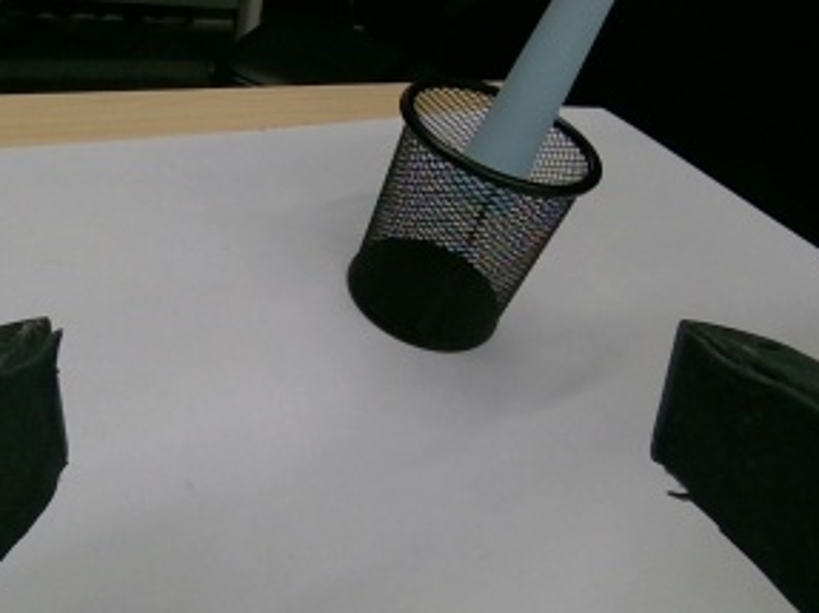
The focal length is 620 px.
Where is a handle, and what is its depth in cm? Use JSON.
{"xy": [535, 78], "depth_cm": 24.9}
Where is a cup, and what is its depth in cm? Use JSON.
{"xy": [472, 215], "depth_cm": 25.0}
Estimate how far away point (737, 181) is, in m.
0.641
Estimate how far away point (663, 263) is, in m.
0.424
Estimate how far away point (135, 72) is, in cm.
180.5
